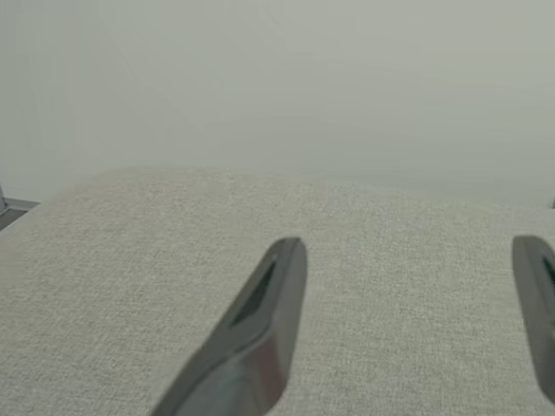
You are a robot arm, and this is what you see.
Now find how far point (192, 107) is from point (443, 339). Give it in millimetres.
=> My estimate is 659 mm.
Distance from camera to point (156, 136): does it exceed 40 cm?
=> Yes.
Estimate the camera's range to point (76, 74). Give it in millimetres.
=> Somewhere near 889 mm.
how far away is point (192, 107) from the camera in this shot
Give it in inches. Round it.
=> The camera is 34 in from point (192, 107).
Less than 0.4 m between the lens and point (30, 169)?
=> No.
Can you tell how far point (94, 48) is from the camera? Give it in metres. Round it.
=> It's roughly 0.86 m from the lens.
